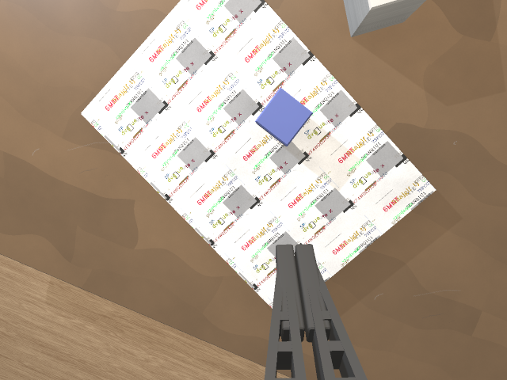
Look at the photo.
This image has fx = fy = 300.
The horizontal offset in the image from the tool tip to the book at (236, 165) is 1.3 inches left.
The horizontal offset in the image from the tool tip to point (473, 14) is 5.7 inches right.
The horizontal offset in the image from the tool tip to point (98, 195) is 6.1 inches left.
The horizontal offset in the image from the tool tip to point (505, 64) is 6.7 inches right.
